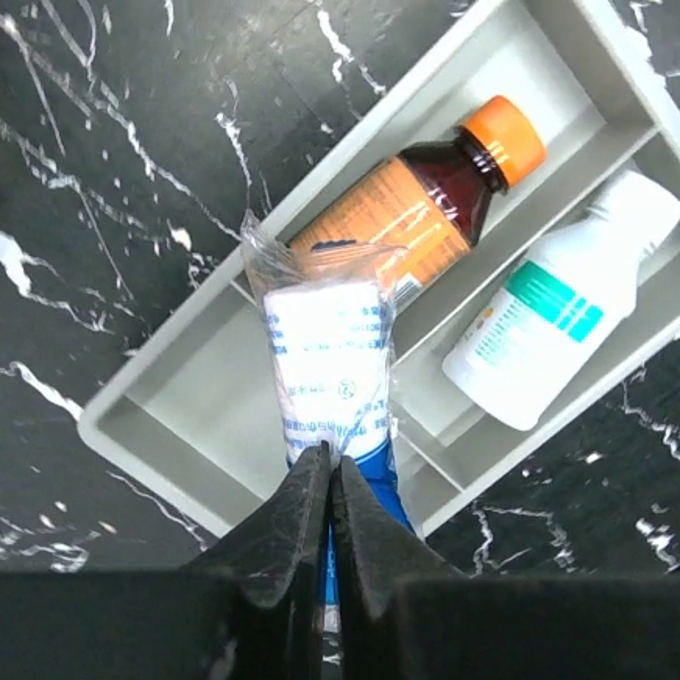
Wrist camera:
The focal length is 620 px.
How far is the orange cap from me, looking through this camera? -> about 199 mm
From this photo, how wide is the orange cap? -> about 16 mm
The orange cap length? -> about 26 mm
